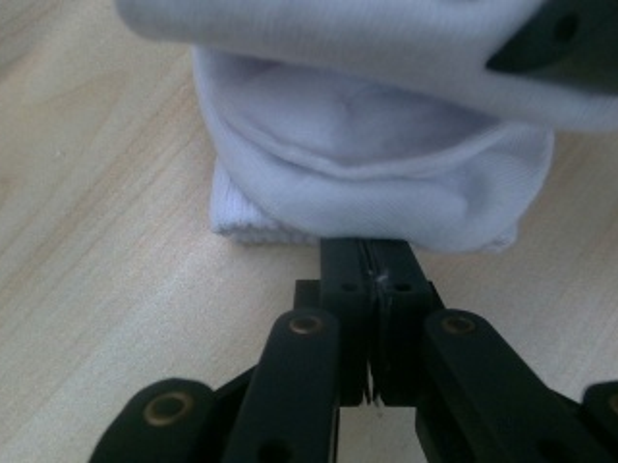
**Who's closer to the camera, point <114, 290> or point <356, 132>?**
point <356, 132>

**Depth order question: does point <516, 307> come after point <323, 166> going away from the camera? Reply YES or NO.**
YES

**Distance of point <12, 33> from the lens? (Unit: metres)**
around 0.117 meters

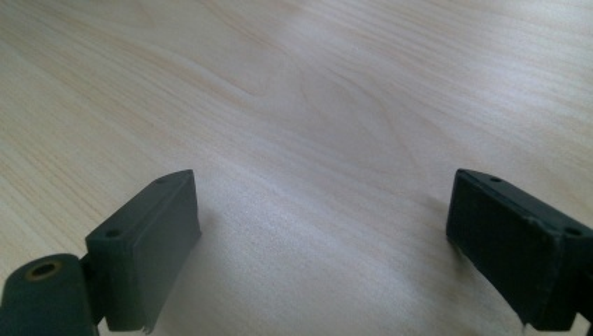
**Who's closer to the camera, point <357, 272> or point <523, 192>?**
point <523, 192>

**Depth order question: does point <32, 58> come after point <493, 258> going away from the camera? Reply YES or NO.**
YES

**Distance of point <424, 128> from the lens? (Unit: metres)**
around 0.120 meters

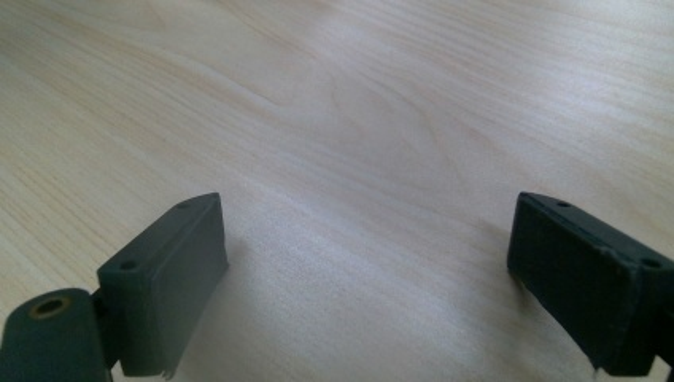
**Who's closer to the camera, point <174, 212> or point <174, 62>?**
point <174, 212>

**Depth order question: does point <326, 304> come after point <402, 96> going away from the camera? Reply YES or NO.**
NO

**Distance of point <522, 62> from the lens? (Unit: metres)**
around 0.139 meters

